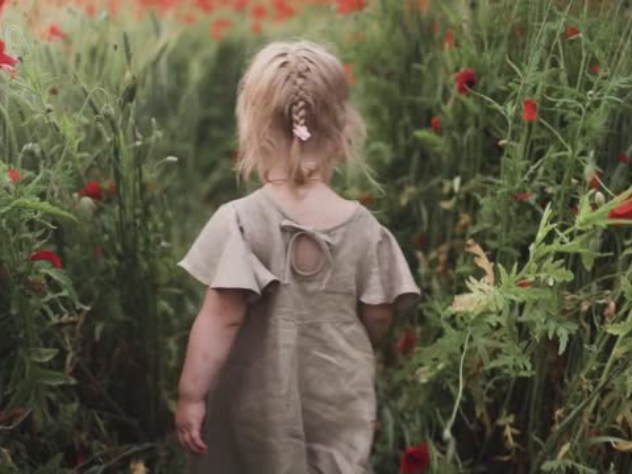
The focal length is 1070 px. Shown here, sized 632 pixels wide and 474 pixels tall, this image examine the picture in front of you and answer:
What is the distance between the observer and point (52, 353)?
2.04 meters

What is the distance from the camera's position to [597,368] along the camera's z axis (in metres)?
2.33

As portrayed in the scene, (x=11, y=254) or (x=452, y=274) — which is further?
(x=452, y=274)

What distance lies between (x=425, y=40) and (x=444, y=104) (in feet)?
1.01

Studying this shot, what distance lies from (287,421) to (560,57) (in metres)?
0.98

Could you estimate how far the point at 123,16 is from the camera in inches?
156

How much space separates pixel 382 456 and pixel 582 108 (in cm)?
105

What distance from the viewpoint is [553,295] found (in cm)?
212

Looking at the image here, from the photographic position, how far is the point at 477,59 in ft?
8.57

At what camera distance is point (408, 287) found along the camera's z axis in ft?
7.29

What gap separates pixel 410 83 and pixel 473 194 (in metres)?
0.62

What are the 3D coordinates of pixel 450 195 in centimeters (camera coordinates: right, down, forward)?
(37, -11, 291)

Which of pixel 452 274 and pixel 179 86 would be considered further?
pixel 179 86

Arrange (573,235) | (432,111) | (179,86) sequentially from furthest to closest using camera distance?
1. (179,86)
2. (432,111)
3. (573,235)

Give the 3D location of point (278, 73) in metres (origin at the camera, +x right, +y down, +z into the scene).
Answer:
(-0.08, -0.33, 2.13)

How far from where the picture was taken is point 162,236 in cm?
268

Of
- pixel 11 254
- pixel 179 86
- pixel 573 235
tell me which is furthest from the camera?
pixel 179 86

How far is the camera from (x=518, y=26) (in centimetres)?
260

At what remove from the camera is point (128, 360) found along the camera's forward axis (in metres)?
2.62

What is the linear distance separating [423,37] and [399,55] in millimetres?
92

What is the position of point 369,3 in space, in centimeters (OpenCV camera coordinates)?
(16, -71, 326)

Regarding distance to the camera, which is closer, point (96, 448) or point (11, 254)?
point (11, 254)

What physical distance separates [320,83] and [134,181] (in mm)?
582
